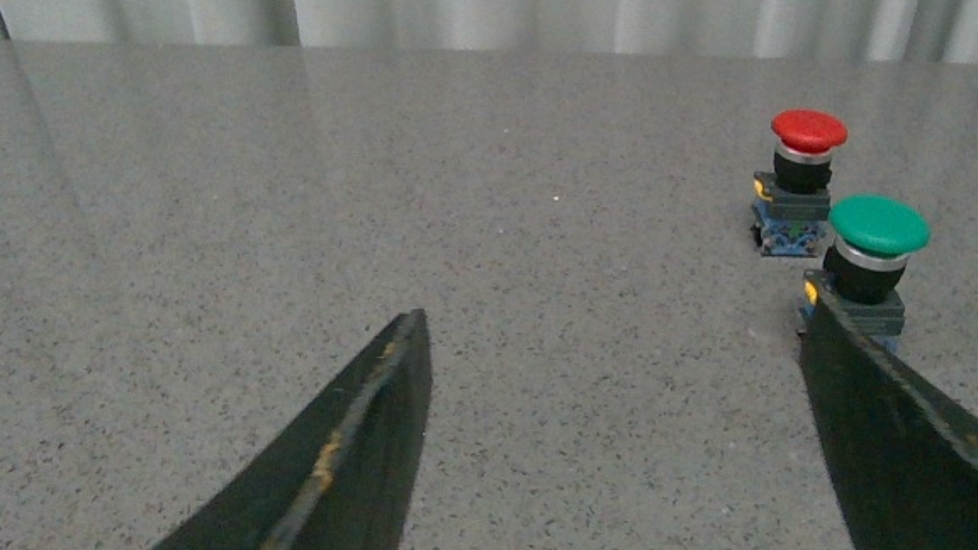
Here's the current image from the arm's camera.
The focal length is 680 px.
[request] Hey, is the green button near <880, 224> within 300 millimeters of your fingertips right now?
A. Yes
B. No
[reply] A
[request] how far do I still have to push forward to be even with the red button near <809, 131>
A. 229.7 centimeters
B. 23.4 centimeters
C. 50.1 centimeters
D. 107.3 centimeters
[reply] B
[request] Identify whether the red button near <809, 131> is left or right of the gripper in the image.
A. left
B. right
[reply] B
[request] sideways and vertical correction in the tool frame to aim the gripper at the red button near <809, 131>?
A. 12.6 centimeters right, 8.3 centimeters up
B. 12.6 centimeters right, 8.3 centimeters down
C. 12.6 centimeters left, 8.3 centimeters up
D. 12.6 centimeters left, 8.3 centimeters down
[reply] B
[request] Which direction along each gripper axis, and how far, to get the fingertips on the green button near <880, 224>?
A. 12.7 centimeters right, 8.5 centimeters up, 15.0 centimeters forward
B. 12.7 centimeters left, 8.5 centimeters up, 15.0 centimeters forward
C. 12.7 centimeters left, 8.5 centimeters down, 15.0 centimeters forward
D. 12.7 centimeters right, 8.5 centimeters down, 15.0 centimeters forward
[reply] D
